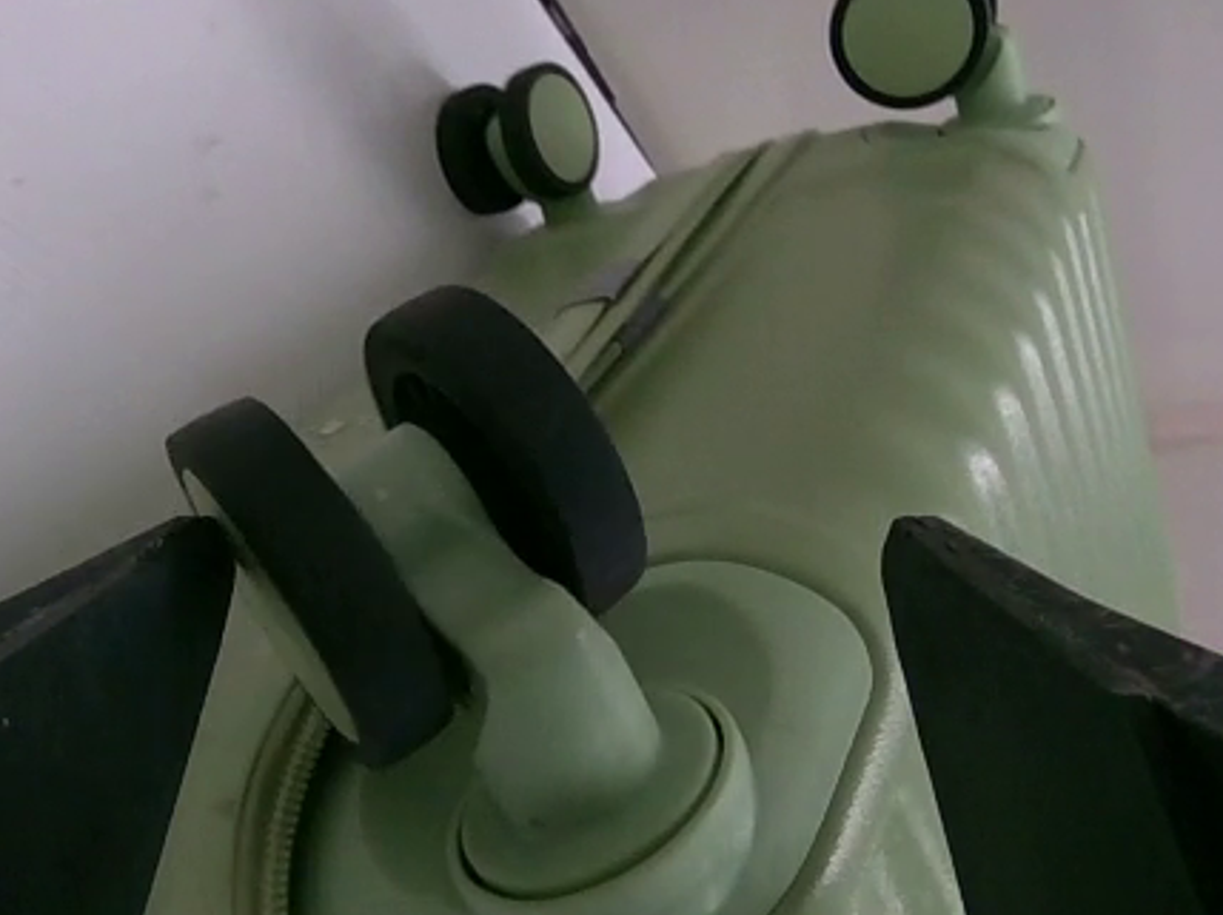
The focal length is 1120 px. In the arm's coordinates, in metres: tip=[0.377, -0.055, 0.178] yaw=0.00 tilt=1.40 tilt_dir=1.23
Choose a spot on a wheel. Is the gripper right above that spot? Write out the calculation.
Wheel: pixel (457, 369)
Going straight down, the gripper lands at: (551, 536)
Offset right in the picture ≈ -0.011 m
Offset up in the picture ≈ 0.021 m
Picture right, in the arm's axes = (cos(yaw), sin(yaw)) = (cos(0.00), sin(0.00)) = (1.000, 0.000)
Picture up, in the arm's axes = (-sin(yaw), cos(yaw)) = (0.000, 1.000)
Move = offset right * picture right + offset up * picture up = -0.011 * (1.000, 0.000) + 0.021 * (0.000, 1.000) = (-0.011, 0.021) m
Goal = tip + move = (0.377, -0.055) + (-0.011, 0.021) = (0.366, -0.034) m
Distance to move = sqrt((-0.011)^2 + 0.021^2) = 0.024 m
Lined up (within 0.02 m)? 0.024 >= 0.02, so no
